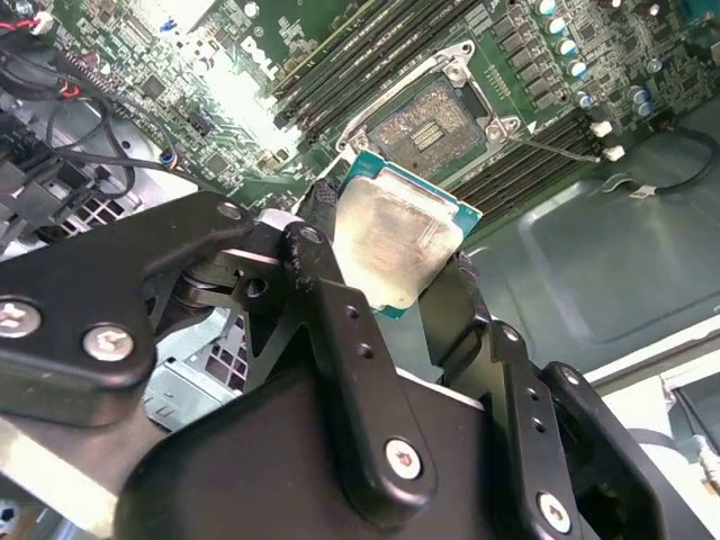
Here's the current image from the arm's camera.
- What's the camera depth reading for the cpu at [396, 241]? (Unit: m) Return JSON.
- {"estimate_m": 0.144}
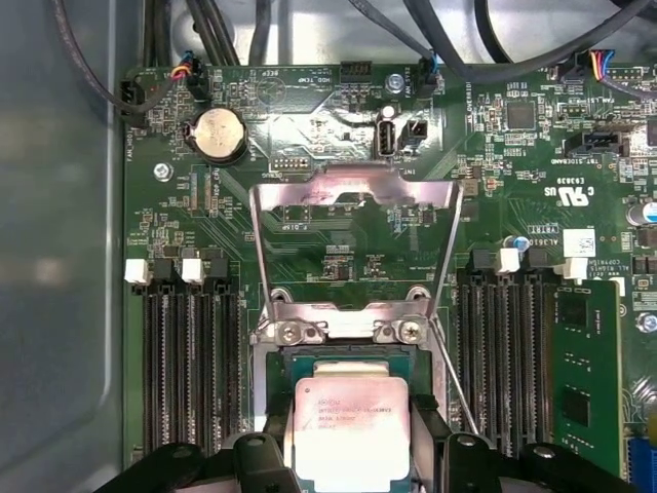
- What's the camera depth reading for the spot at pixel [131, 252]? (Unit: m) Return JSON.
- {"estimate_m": 0.163}
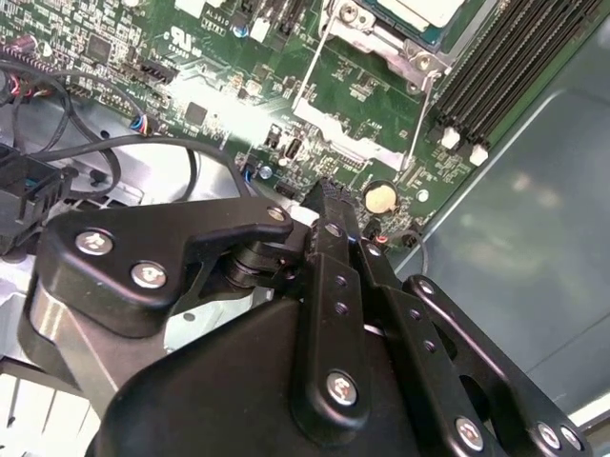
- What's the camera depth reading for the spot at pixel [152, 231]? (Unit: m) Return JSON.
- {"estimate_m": 0.080}
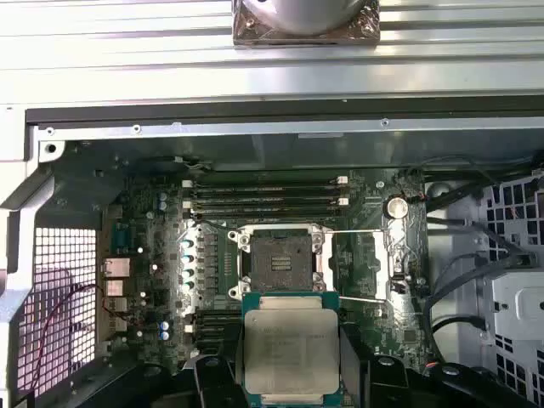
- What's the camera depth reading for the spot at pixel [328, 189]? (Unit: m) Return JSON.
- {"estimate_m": 0.328}
